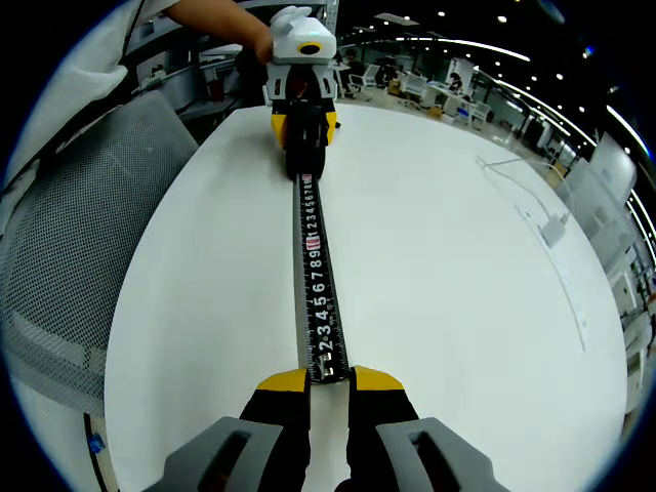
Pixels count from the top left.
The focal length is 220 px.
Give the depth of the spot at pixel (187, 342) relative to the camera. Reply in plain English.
It's roughly 12.2 centimeters from the lens.
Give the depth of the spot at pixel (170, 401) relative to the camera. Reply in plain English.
It's roughly 9.5 centimeters from the lens.
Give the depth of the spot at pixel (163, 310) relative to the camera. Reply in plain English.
It's roughly 13.2 centimeters from the lens.
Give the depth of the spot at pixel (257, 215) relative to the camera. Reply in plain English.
It's roughly 20.3 centimeters from the lens.
